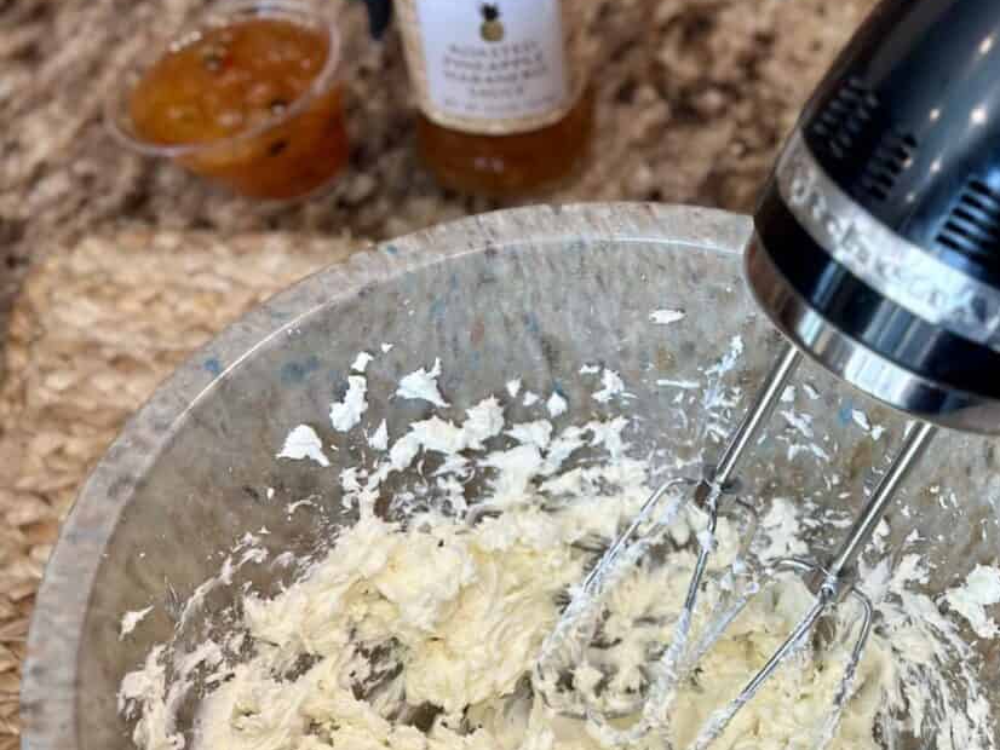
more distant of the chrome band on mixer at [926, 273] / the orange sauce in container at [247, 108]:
the orange sauce in container
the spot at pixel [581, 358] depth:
557 millimeters
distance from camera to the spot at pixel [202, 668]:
526 millimeters
